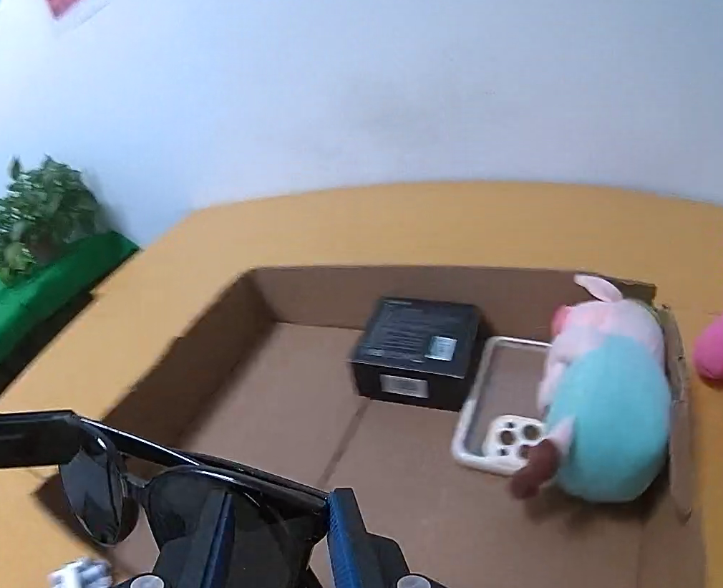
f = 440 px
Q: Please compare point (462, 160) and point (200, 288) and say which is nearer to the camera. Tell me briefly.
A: Point (200, 288).
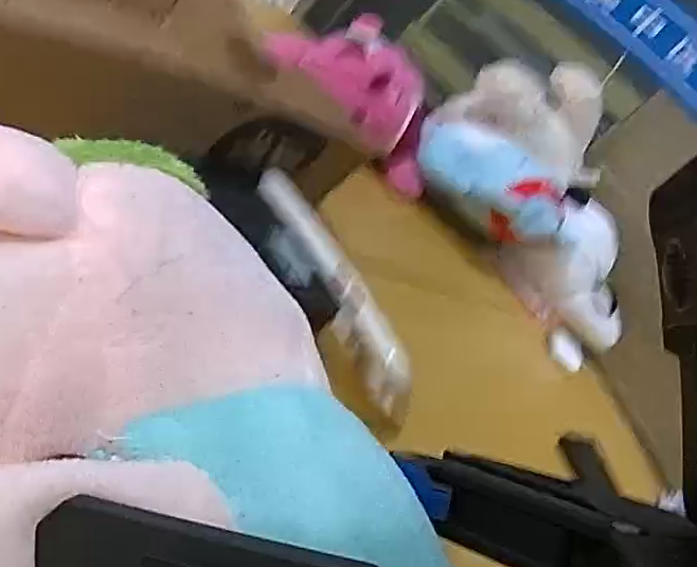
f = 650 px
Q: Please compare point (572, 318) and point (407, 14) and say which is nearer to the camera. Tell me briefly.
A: Point (572, 318).
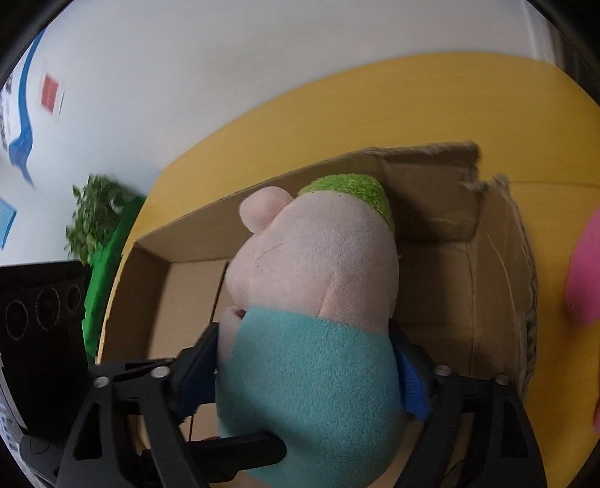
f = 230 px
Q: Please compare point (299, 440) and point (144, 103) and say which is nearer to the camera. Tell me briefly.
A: Point (299, 440).
